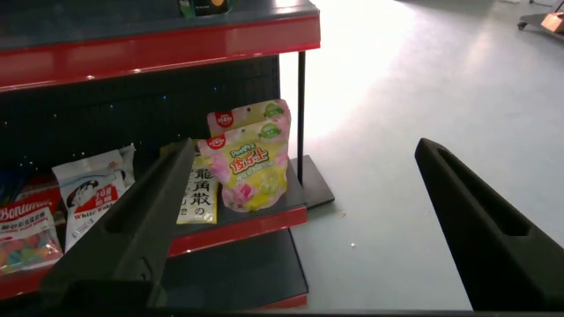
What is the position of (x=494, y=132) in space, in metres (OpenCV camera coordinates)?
(1.226, -0.167, 1.670)

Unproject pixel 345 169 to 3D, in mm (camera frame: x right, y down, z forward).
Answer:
(312, 43, 1435)

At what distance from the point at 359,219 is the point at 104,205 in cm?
97.0

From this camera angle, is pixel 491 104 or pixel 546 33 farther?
pixel 546 33

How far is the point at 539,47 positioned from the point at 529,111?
2.987 ft

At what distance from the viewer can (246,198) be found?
621mm

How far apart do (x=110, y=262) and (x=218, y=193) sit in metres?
0.62

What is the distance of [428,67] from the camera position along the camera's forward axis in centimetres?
204.7

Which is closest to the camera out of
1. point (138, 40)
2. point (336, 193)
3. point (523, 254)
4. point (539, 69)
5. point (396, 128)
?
point (523, 254)

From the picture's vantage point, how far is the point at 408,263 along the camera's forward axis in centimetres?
113.5

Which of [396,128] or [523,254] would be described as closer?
[523,254]

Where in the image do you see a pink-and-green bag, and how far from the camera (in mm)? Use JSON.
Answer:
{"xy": [247, 163], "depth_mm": 585}

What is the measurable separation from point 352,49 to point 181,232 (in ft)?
6.49

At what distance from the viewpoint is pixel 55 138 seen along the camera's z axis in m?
0.71

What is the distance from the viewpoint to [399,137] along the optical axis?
5.248ft

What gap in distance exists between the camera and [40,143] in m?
0.71

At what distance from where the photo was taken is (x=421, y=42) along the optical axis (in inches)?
89.46

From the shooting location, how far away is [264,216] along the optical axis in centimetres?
65.4
